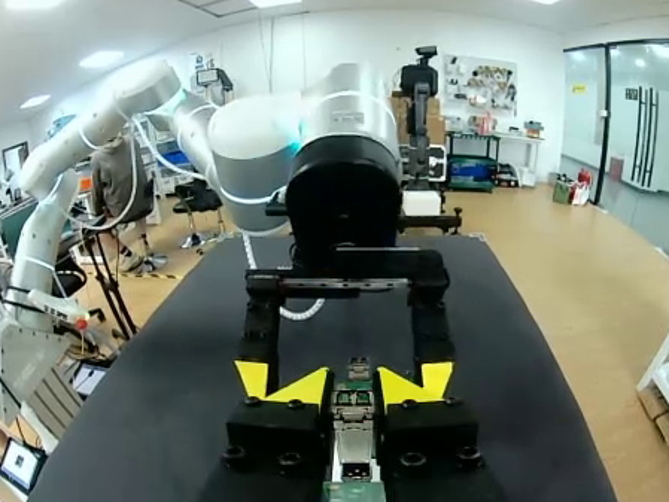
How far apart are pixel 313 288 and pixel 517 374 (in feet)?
1.036

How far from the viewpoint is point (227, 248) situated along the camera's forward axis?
2.557 feet

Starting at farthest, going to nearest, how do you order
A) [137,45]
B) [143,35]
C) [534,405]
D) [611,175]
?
1. [137,45]
2. [143,35]
3. [611,175]
4. [534,405]

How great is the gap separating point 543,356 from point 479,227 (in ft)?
8.275

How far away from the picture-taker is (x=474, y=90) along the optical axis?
353.7 cm

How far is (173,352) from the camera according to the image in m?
0.440

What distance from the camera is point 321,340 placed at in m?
0.453

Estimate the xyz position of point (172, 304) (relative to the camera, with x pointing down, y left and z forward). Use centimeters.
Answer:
(10.4, 32.7, 56.4)

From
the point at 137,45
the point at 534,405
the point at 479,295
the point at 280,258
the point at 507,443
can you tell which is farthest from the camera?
the point at 137,45

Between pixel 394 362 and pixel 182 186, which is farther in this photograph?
pixel 182 186

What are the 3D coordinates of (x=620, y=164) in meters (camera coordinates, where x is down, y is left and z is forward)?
(-1.134, -3.526, 2.599)

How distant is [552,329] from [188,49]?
549.5cm

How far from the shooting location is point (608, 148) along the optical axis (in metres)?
2.774

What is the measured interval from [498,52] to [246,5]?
3437mm

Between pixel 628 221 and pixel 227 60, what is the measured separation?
578.2cm

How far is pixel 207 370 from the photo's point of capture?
406mm

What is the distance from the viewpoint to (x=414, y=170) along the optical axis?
2491 mm

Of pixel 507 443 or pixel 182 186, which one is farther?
pixel 182 186

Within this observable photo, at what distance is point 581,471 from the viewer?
0.190 m

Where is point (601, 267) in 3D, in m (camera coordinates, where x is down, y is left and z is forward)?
(0.117, -2.061, 1.799)

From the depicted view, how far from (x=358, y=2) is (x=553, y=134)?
3.351 meters

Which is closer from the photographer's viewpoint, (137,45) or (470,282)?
(470,282)

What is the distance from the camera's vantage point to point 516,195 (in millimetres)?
3396
